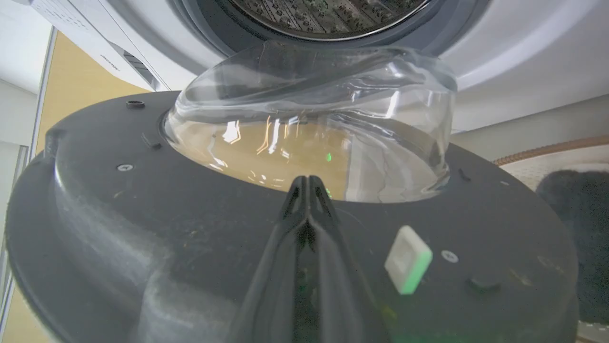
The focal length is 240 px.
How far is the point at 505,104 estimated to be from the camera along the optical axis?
400 mm

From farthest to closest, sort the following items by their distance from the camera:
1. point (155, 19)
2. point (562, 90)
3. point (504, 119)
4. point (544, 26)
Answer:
point (504, 119)
point (562, 90)
point (155, 19)
point (544, 26)

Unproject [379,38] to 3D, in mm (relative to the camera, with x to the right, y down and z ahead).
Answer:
(121, -209, 376)

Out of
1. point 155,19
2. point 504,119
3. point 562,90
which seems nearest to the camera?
point 155,19

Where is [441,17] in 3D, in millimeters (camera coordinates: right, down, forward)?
(150, -166, 252)

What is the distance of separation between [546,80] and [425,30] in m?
0.192

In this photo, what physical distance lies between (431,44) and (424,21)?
0.109ft

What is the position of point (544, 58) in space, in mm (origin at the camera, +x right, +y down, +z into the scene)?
(283, -130, 264)

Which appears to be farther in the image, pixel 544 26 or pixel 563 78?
pixel 563 78

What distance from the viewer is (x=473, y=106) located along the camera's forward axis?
1.391 feet

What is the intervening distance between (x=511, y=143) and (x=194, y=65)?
2.057ft

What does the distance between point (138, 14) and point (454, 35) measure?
363 mm

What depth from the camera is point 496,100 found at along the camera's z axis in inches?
15.27

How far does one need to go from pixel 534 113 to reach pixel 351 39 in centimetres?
36.5

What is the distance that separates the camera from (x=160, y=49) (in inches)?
12.64

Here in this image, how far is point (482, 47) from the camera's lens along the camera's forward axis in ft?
0.900

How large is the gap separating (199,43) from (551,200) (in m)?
0.529

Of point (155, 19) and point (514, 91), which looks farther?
point (514, 91)

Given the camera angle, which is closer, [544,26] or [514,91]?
[544,26]

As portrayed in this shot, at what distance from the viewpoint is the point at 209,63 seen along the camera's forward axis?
36.7 centimetres

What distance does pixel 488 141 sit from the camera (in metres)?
0.532

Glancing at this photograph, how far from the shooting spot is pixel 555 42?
0.771 ft

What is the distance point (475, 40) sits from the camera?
0.266 meters
